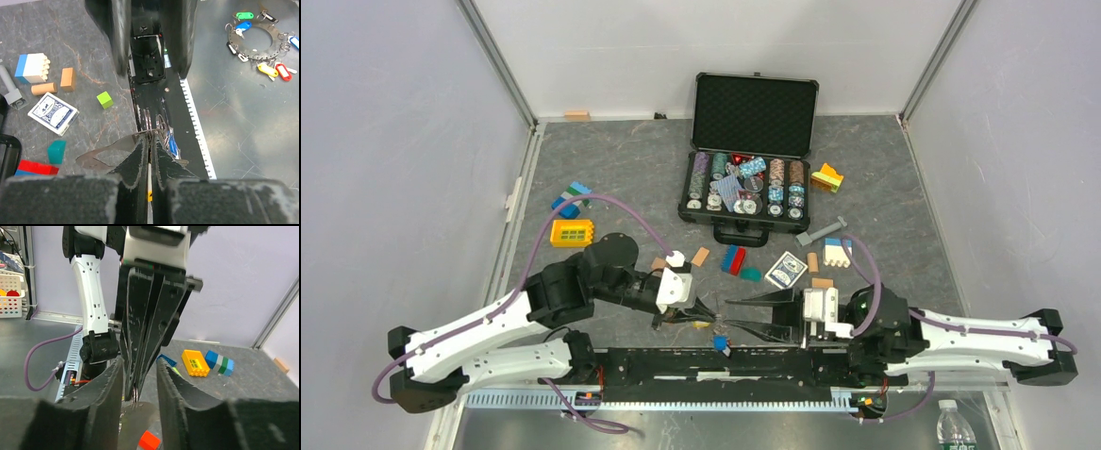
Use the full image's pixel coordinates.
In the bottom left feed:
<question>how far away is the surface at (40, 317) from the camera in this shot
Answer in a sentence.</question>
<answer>The surface at (40, 317) is at a depth of 0.725 m.</answer>
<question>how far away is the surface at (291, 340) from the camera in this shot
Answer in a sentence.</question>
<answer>The surface at (291, 340) is at a depth of 0.852 m.</answer>
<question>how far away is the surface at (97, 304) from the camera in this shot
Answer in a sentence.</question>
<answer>The surface at (97, 304) is at a depth of 0.481 m.</answer>
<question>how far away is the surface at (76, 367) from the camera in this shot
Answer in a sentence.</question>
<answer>The surface at (76, 367) is at a depth of 0.574 m.</answer>
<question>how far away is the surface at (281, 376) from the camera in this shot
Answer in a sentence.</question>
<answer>The surface at (281, 376) is at a depth of 0.803 m.</answer>
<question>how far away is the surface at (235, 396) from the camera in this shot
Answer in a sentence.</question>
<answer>The surface at (235, 396) is at a depth of 0.643 m.</answer>
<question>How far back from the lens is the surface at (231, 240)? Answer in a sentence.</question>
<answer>The surface at (231, 240) sits 0.709 m from the camera.</answer>
